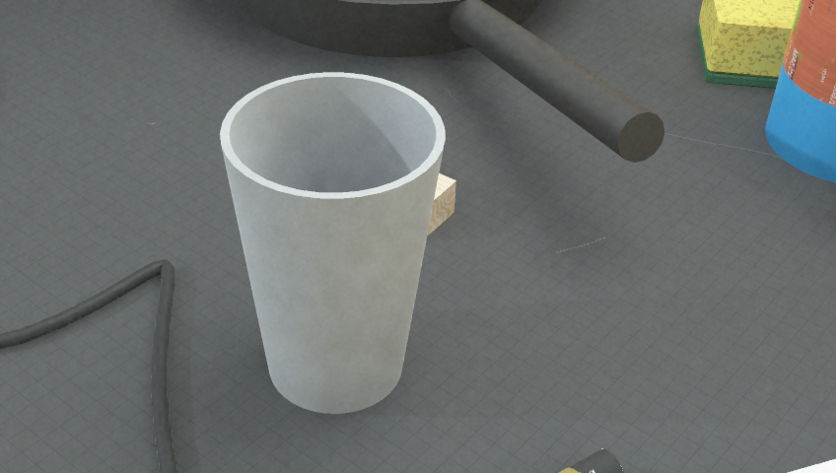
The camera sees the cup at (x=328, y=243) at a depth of 37.0 cm.
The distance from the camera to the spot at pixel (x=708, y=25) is 63.5 cm.
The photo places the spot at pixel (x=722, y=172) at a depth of 56.4 cm.
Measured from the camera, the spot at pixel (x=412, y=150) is 41.1 cm away.
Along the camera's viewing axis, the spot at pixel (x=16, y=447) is 41.5 cm out.
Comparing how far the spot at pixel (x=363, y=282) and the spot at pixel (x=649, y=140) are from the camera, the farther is the spot at pixel (x=649, y=140).
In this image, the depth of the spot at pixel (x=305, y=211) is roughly 36.1 cm.
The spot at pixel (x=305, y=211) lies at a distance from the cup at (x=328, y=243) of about 1.5 cm.
